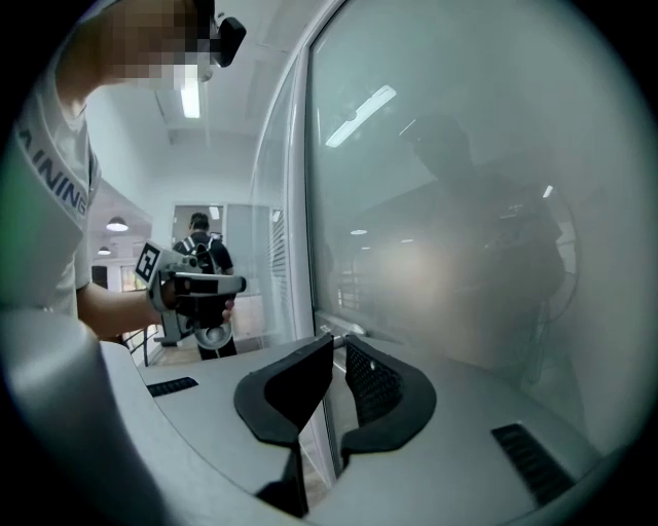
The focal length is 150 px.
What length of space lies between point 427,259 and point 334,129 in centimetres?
32.5

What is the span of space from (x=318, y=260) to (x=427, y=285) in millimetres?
236

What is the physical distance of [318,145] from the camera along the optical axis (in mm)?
337

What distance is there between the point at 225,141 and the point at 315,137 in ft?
9.848

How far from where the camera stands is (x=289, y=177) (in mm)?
371

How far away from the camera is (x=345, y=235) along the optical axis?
10.21 inches

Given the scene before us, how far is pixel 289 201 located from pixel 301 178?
0.225ft

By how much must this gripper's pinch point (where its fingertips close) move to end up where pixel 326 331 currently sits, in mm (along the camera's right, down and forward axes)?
(-9, 91, 196)

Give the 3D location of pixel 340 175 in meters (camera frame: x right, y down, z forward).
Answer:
(0.013, -0.160, 0.266)

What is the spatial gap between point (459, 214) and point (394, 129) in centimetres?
14.5

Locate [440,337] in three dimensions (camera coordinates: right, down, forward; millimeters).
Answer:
(108, 78, 131)

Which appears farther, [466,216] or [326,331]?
[326,331]

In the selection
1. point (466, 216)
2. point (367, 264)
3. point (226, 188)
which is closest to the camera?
point (466, 216)

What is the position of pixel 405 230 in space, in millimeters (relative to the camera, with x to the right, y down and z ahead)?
(82, -35, 166)

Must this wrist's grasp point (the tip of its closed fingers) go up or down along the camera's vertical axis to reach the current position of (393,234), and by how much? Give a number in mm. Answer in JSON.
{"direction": "up", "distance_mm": 85}

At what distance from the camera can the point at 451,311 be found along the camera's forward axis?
0.123m

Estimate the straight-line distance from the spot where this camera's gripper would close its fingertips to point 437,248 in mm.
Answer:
130

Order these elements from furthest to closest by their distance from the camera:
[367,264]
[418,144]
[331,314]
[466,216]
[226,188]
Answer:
[226,188], [331,314], [367,264], [418,144], [466,216]

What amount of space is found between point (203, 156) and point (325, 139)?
3043 millimetres

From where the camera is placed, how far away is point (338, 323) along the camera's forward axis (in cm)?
26.9

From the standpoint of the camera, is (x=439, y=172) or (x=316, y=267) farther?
(x=316, y=267)

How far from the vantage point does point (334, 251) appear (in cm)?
28.8

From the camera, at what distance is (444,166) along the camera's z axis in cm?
12.1

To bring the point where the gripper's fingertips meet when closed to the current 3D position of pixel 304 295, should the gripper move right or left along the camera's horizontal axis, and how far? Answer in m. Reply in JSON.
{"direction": "left", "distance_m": 0.059}

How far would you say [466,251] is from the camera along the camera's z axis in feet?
0.370

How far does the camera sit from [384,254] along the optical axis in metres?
0.194

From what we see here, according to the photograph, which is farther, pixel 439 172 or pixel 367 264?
pixel 367 264
